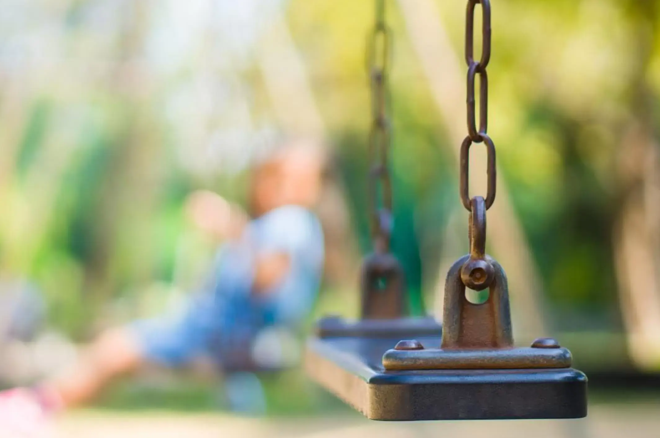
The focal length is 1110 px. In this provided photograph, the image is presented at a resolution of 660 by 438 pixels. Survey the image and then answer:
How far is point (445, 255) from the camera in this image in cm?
1173

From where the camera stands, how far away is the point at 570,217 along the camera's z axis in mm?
18365

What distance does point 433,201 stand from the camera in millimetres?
16730

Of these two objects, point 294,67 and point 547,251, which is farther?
point 547,251

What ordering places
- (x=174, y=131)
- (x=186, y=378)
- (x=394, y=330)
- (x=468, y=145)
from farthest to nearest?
1. (x=174, y=131)
2. (x=186, y=378)
3. (x=394, y=330)
4. (x=468, y=145)

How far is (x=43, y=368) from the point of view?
902cm

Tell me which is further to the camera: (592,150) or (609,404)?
(592,150)

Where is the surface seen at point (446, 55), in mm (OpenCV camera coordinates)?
(521, -732, 4988)

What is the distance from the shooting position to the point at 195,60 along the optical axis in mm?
8298

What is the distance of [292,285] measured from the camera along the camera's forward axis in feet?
14.4

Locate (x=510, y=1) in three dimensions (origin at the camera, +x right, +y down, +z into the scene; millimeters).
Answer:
(1585, -1913, 9827)

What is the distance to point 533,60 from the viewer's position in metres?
11.0

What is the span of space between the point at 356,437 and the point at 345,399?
4.40 metres

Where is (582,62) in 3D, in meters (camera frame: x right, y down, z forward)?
(2.43, -1.51, 10.78)

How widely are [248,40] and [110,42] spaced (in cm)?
355

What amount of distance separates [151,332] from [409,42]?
7124 mm

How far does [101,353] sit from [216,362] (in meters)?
0.42

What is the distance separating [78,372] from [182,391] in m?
5.07

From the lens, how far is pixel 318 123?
22.7 feet

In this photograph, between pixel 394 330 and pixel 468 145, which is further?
pixel 394 330

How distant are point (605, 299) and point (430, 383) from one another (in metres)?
18.7

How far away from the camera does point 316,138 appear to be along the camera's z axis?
6802mm

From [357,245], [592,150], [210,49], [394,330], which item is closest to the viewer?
[394,330]
